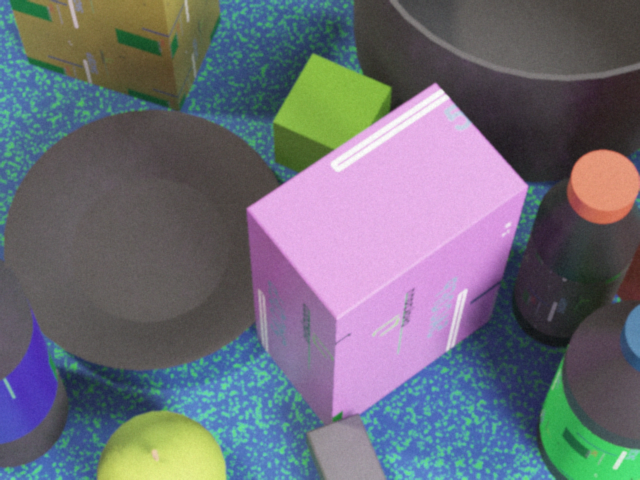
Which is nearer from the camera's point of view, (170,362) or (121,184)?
(170,362)

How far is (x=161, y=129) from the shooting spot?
858 mm

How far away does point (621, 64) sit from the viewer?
89.2cm

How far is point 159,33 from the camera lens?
81.0cm

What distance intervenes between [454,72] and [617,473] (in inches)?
8.21

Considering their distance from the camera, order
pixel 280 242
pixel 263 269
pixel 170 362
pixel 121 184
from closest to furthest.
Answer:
1. pixel 280 242
2. pixel 263 269
3. pixel 170 362
4. pixel 121 184

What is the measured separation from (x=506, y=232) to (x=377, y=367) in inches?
3.73

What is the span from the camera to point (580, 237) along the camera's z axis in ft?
2.371

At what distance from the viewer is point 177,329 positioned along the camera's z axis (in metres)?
0.820

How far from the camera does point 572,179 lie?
70.5 cm

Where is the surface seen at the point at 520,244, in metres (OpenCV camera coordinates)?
(0.107, 0.002, 0.851)

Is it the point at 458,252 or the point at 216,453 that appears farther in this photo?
the point at 216,453

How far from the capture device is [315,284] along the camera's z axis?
0.668 metres

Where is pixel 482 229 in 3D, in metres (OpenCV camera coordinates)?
(0.071, -0.005, 0.695)

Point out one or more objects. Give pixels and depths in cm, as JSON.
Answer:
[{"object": "plate", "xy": [139, 238], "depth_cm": 84.6}, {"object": "bottle", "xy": [578, 248], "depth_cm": 72.7}]

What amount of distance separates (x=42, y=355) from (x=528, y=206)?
0.925 ft

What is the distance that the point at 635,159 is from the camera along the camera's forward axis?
2.862 ft

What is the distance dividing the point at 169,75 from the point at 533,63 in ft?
0.674
